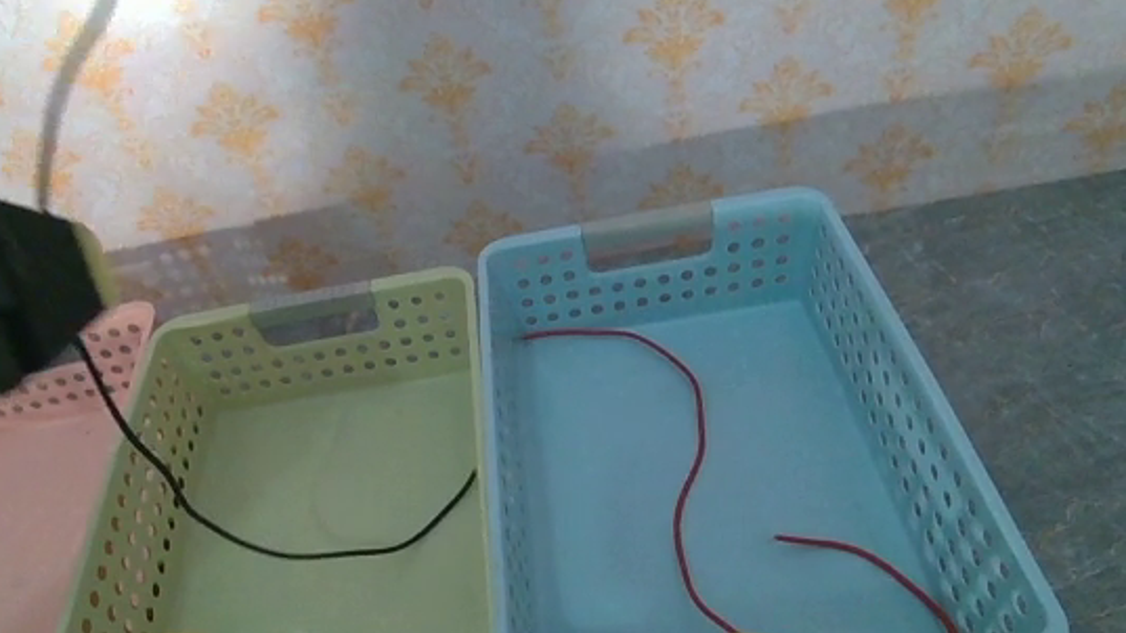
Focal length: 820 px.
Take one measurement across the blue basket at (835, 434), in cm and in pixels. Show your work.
Physical size ≈ 21.2 cm
Edges: (486, 494), (963, 433)
Size in the image = √((963 - 486)² + (494 - 433)²) = 481 px
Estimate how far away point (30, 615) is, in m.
0.493
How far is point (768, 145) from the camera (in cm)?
55.6
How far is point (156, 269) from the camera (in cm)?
62.3
